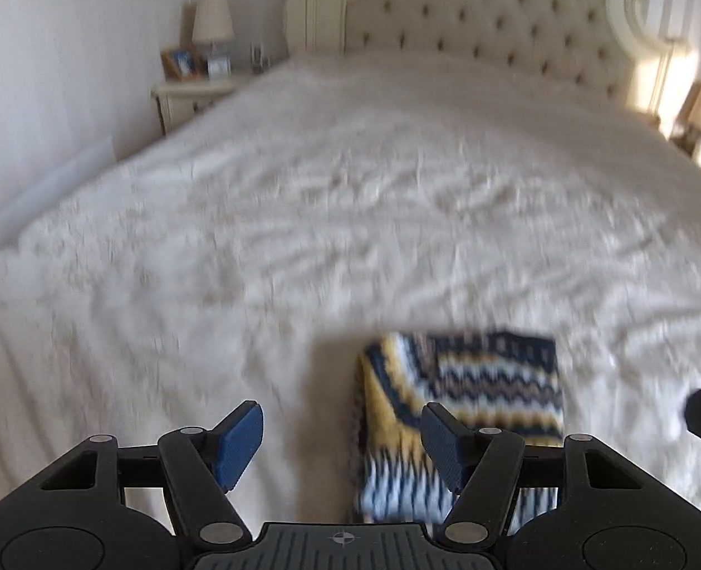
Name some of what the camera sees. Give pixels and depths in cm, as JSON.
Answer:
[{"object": "white bedspread", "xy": [292, 234], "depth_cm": 59.9}, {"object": "small knit garment", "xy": [465, 407], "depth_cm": 35.2}]

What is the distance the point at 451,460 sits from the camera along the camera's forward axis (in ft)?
0.326

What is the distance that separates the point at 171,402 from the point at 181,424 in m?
0.030

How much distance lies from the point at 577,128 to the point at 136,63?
1.768m

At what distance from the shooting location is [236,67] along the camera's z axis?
176.9cm

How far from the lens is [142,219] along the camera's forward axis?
23.18 inches

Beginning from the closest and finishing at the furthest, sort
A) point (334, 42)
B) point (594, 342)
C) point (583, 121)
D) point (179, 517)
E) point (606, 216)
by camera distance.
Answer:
point (179, 517)
point (594, 342)
point (606, 216)
point (583, 121)
point (334, 42)

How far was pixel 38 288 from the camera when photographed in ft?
1.443

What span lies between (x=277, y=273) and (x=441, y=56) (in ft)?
4.553

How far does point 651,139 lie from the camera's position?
1.175 metres

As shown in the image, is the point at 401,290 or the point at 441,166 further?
the point at 441,166

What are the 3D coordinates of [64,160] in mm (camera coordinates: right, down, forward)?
(-1058, -485, 1215)

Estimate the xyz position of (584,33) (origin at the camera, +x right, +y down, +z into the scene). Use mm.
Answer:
(1011, -1109, 1326)

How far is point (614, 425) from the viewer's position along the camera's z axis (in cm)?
37.0

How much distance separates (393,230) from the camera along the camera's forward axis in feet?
2.055

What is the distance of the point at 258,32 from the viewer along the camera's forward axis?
1.715 m

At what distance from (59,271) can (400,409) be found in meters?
0.494

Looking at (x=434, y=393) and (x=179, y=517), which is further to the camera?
(x=434, y=393)
